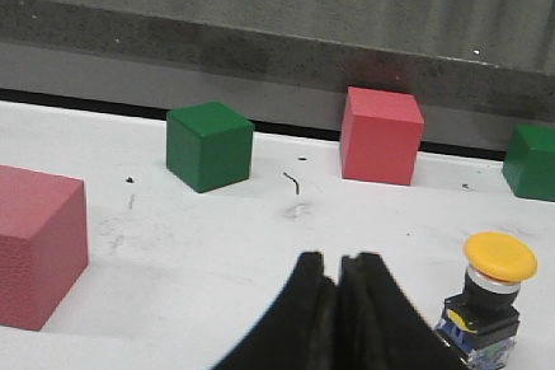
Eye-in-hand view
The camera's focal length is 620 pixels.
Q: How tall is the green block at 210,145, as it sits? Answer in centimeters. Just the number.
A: 5.0
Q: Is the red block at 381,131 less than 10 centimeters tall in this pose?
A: Yes
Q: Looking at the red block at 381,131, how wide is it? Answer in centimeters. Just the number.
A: 6.4
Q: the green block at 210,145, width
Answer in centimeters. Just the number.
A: 6.4
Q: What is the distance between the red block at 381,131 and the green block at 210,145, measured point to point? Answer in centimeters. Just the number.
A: 13.8
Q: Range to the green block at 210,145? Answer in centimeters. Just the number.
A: 45.7
